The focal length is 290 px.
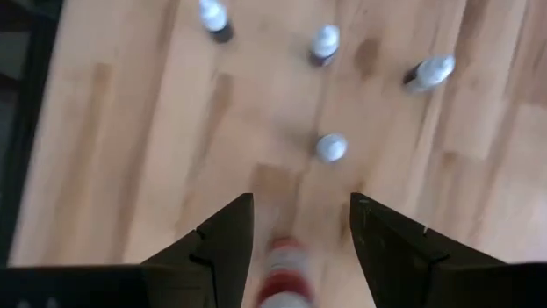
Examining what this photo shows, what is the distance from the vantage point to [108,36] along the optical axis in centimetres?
23.2

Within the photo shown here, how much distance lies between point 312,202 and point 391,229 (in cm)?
15.3

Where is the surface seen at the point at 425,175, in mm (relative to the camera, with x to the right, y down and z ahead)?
(119, 17, 220)

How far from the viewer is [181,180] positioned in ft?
0.756

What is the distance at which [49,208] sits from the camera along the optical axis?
23.6 cm

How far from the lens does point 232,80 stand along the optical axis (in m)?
0.227

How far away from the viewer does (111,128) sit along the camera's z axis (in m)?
0.233

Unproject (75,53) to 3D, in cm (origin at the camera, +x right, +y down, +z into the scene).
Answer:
(-16.3, -8.2, 23.4)

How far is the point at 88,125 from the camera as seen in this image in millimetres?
234

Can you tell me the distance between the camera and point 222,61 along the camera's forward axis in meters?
0.227

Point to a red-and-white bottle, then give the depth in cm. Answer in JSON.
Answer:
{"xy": [277, 277], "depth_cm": 16.0}

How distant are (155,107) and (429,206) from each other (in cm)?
23.1

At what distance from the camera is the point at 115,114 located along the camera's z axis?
23.3 cm

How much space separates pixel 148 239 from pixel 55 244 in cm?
7.9

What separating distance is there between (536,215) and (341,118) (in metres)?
0.169
